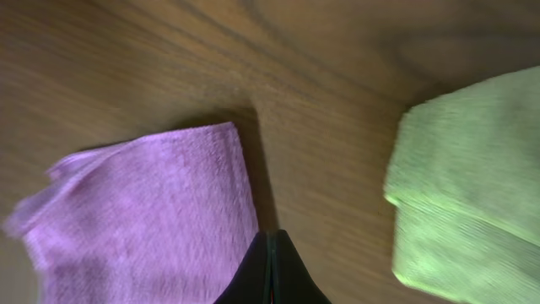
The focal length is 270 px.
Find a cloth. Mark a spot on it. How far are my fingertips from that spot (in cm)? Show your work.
Where the fingertips would meet: at (266, 251), depth ~ 9.5 cm
Cloth: at (136, 230), depth ~ 20.2 cm
Forward = object depth - fingertip depth = 20.2 - 9.5 = 10.7 cm
Right of the fingertips ~ -9.7 cm
Down from the fingertips ~ 2.5 cm
Straight-line distance = sqrt(forward**2 + right**2 + down**2) = sqrt(10.7**2 + (-9.7)**2 + 2.5**2) = 14.7 cm
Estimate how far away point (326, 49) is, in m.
0.197
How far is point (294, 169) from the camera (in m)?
0.205
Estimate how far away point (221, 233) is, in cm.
19.5
